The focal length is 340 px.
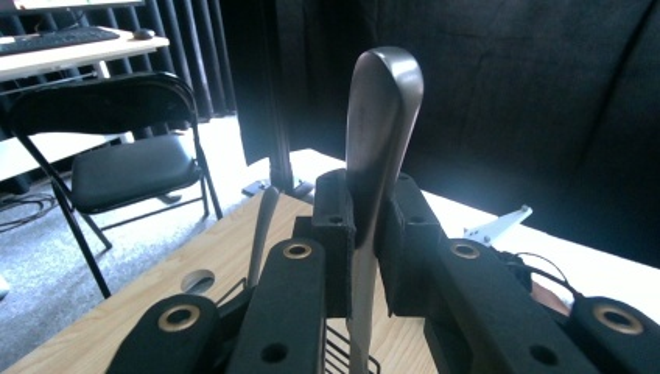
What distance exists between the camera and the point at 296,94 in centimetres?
158.1

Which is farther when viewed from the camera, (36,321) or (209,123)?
(209,123)

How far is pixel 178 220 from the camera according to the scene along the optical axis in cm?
153.0

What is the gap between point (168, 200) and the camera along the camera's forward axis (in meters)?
1.661

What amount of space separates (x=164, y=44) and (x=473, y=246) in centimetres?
205.2

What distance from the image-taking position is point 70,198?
0.977 meters

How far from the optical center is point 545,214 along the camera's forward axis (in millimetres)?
1188

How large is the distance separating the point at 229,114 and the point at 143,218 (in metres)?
1.283

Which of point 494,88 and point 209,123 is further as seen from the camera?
point 209,123

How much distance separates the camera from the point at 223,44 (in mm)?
2381

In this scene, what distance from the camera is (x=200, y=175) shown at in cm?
112.0

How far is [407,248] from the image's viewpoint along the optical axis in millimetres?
78

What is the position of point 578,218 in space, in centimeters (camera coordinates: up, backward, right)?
(-10.6, -112.9, 83.6)

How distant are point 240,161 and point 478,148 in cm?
136.3

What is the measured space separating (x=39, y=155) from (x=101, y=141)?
87.5 centimetres

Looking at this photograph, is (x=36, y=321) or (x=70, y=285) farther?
(x=70, y=285)

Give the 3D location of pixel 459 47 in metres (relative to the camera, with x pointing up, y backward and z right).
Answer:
(0.462, -1.112, 0.429)

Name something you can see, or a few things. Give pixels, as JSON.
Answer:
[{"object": "metal utensil handle", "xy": [374, 164]}]
